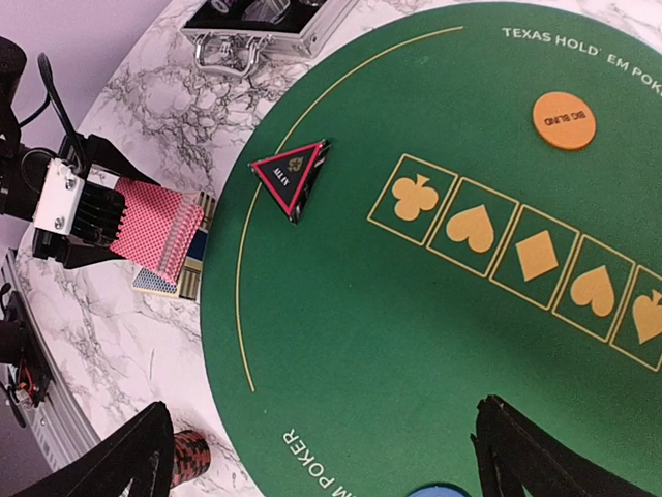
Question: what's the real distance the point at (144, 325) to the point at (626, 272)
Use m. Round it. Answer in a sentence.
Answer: The direct distance between the point at (144, 325) and the point at (626, 272) works out to 0.38 meters.

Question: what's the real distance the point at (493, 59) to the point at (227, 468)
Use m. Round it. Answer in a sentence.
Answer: The direct distance between the point at (493, 59) and the point at (227, 468) works out to 0.38 meters.

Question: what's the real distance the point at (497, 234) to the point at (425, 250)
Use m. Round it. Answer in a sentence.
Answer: The direct distance between the point at (497, 234) and the point at (425, 250) works out to 0.05 meters.

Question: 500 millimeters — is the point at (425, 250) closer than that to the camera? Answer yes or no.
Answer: yes

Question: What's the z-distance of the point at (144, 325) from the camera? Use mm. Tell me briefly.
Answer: The point at (144, 325) is at a depth of 294 millimeters.

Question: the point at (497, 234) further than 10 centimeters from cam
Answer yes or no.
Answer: yes

